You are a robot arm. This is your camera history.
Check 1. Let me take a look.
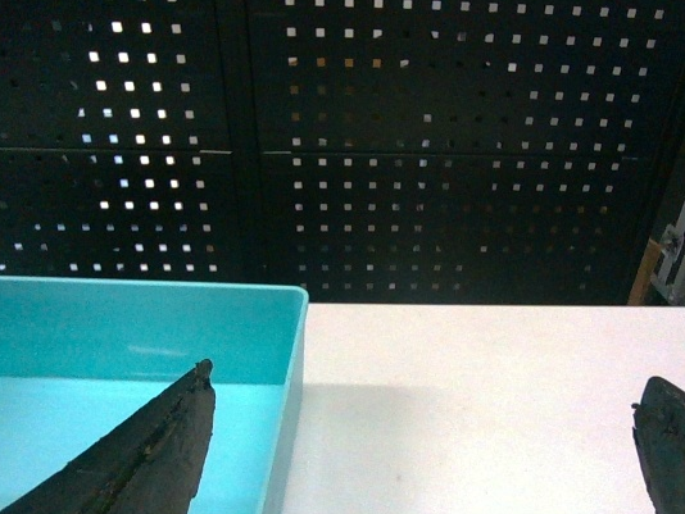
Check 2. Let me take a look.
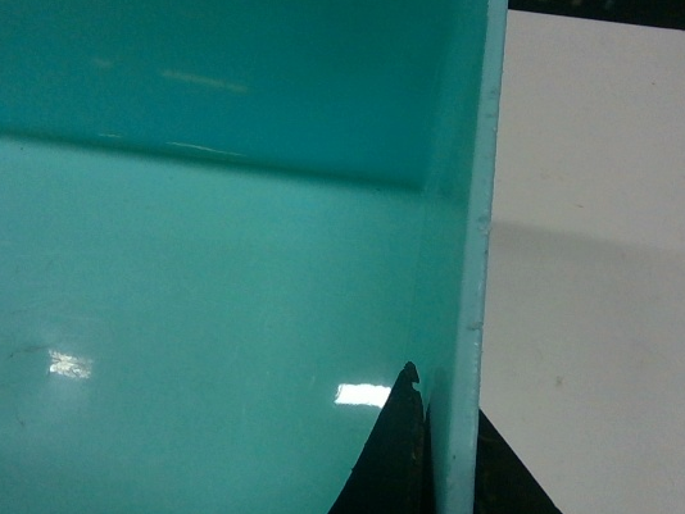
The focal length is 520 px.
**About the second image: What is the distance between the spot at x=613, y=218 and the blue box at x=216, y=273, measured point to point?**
6.8 inches

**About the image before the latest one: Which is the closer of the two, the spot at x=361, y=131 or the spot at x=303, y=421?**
the spot at x=303, y=421

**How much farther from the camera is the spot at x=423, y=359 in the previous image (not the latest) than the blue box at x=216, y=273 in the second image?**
11.5 inches

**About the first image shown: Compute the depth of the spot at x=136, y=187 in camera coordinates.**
31.4 inches

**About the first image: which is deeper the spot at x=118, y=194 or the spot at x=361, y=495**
the spot at x=118, y=194

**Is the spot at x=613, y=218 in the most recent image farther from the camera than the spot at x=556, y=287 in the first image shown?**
no

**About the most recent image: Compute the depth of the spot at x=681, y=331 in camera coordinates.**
7.8 inches

